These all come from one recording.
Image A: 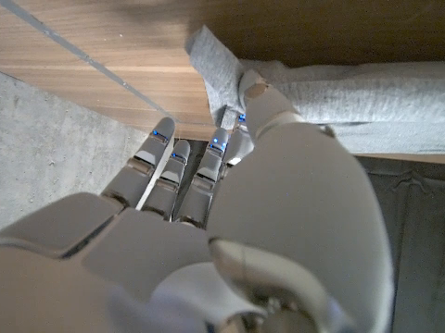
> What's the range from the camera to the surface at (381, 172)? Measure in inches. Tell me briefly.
Somewhere near 26.5 in.
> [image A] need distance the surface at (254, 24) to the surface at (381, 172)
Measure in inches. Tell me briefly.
Roughly 27.0 in.
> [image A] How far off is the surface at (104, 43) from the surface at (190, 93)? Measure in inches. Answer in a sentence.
I'd say 5.4 in.
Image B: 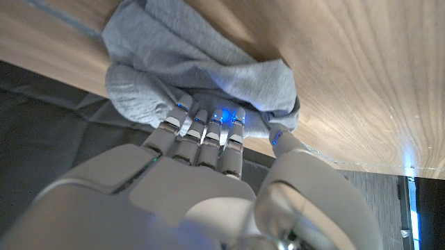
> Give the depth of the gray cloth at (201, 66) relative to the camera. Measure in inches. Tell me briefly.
Looks like 5.0 in.
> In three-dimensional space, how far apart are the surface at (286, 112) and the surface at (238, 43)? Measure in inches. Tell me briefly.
About 2.9 in, straight-line.
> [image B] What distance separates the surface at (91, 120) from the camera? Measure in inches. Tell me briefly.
14.1 in or so.
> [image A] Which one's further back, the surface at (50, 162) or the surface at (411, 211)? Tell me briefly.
Looks like the surface at (411, 211).
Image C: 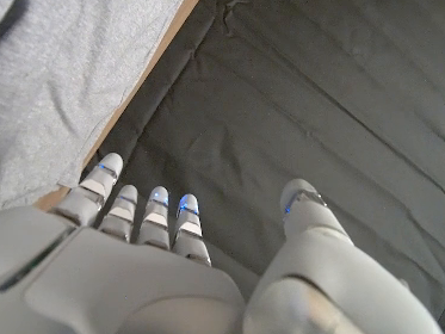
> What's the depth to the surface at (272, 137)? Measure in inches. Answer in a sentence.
Its depth is about 22.2 in.
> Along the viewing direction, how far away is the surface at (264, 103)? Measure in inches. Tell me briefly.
About 22.2 in from the camera.
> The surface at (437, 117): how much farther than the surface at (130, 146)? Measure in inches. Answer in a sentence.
The surface at (437, 117) is 7.4 in farther back.
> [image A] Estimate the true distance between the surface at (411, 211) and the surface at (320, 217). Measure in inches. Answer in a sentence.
I'd say 31.9 in.
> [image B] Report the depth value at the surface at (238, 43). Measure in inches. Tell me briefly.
Somewhere near 5.5 in.
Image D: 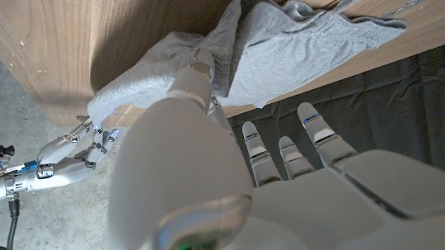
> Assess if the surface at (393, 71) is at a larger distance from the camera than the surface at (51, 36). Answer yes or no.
yes
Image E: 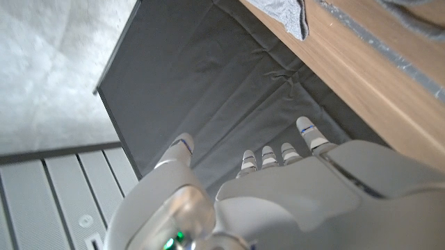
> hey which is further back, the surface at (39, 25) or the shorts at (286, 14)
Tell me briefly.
The surface at (39, 25), by depth.
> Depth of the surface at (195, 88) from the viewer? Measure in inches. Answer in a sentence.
That's 24.2 in.
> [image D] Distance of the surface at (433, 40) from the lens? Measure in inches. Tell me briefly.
Depth: 15.2 in.
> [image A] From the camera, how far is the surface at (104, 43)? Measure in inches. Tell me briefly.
Maybe 8.5 in.
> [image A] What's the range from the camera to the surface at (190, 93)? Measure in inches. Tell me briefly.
Roughly 13.0 in.
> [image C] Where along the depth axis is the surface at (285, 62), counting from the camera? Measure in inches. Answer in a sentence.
The camera is 23.1 in from the surface at (285, 62).
